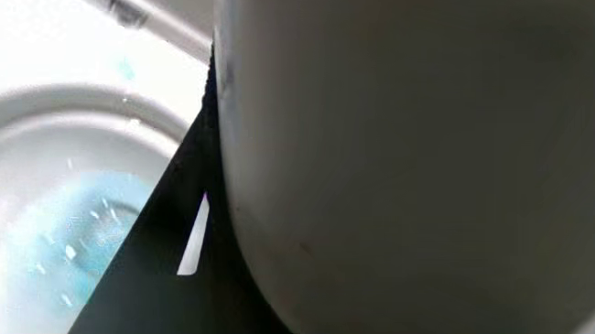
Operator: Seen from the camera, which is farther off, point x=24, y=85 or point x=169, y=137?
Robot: As for point x=24, y=85 and point x=169, y=137, the farther away is point x=169, y=137.
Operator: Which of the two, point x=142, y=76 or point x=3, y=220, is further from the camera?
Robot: Between point x=3, y=220 and point x=142, y=76, the one that lies farther from the camera is point x=3, y=220.
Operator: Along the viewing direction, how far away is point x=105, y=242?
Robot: In camera coordinates, point x=105, y=242 has a depth of 24.8 inches.
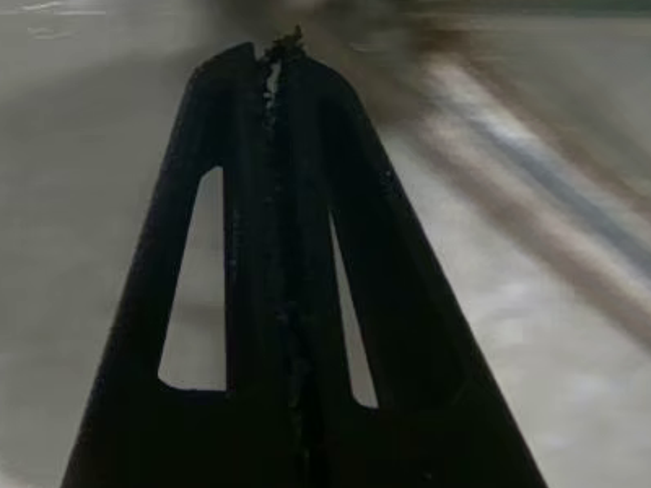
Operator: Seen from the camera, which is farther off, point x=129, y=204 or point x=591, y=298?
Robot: As for point x=129, y=204 and point x=591, y=298, the farther away is point x=591, y=298.
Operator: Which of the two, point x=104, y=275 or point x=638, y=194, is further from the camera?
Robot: Between point x=638, y=194 and point x=104, y=275, the one that lies farther from the camera is point x=638, y=194.
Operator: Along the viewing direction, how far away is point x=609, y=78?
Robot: In camera coordinates, point x=609, y=78 has a depth of 18.9 inches.
